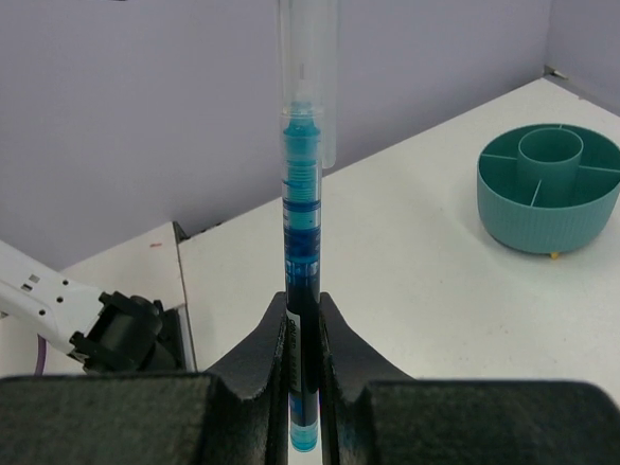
How far is the round teal tub located at [552, 188] from where the picture was taken, in inches? Answer in JSON. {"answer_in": 17.9}
Pick the nearer of the blue pen located at [301, 182] and the spot at [205, 56]. Answer in JSON. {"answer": "blue pen located at [301, 182]"}
Using depth, how far is the round teal tub located at [552, 188] from the blue pen located at [301, 182], in inches? Answer in JSON. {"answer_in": 17.5}
I need to know which of the spot at [10, 287] and the spot at [346, 304] is farther from the camera. Answer in JSON. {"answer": "spot at [346, 304]"}
